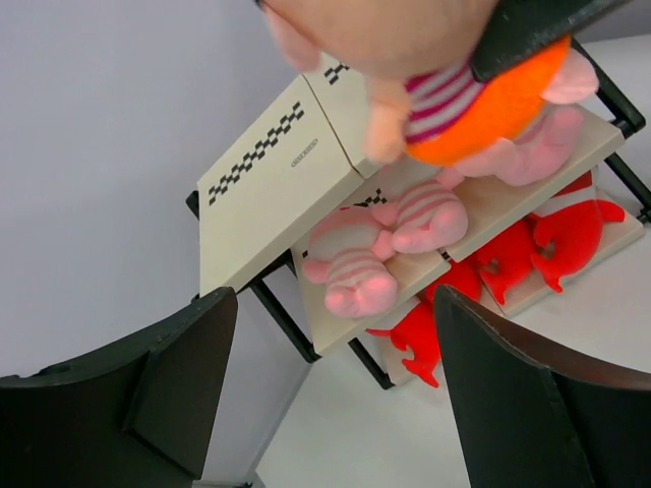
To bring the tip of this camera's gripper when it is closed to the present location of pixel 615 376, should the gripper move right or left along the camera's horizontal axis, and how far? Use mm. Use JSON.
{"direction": "right", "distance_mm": 47}

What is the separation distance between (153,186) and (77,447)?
0.626m

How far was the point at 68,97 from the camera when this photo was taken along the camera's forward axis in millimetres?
532

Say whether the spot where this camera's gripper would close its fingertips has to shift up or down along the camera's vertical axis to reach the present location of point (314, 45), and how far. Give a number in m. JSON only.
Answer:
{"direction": "up", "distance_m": 0.098}

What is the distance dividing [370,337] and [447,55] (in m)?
0.686

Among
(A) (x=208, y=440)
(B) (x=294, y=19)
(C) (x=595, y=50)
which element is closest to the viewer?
(A) (x=208, y=440)

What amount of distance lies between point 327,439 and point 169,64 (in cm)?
71.9

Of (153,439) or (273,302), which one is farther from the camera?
(273,302)

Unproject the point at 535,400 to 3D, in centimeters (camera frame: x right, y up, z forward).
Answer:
(3.8, -2.9, 7.3)

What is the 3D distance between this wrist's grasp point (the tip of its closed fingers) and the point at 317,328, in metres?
0.455

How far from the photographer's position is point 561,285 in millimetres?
613

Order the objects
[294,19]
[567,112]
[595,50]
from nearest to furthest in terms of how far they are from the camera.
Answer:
[294,19] < [567,112] < [595,50]

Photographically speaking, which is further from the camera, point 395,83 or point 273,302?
point 273,302

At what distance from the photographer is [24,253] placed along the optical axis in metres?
0.547

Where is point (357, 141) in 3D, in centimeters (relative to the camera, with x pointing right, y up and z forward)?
(2.6, 9.9, 38.3)

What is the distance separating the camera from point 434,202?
0.468 m

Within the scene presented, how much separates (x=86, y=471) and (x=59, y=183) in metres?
0.605

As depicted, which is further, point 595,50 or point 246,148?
point 595,50

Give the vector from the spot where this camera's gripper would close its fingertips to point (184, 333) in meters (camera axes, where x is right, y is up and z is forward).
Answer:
(-0.038, -0.003, -0.049)

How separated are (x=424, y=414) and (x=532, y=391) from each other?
66.0cm

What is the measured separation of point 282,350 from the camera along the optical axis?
2.805 feet

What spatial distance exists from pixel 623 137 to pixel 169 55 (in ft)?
1.997

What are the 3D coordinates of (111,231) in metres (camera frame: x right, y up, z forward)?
(-0.337, 0.021, 0.606)

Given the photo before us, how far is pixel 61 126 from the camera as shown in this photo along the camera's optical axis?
536 mm

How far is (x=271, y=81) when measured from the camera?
0.699 metres

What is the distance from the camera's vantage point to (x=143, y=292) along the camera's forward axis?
0.658m

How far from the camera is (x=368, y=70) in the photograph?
0.166 meters
